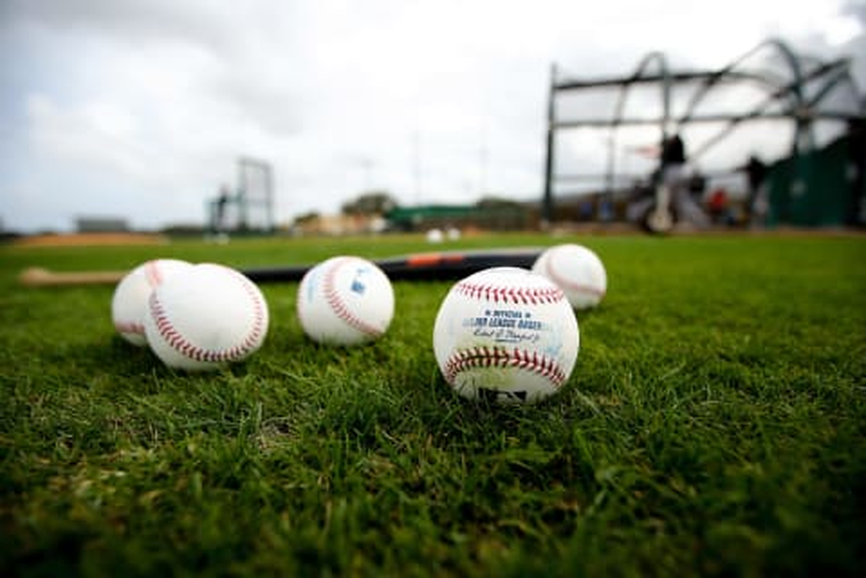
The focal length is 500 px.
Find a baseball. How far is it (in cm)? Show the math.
Pixel: (506, 336)
Endpoints: (433, 327), (578, 345)
Size in pixels = √((578 - 433)² + (345 - 327)²) = 146 px
Real size ≈ 8.2 cm
Distance from the camera = focal length · real size / size in pixels = 500 · 8.2 / 146 = 28.1 cm
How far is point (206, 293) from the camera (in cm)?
34.2
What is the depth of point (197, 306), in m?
0.338
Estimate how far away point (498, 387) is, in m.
0.281
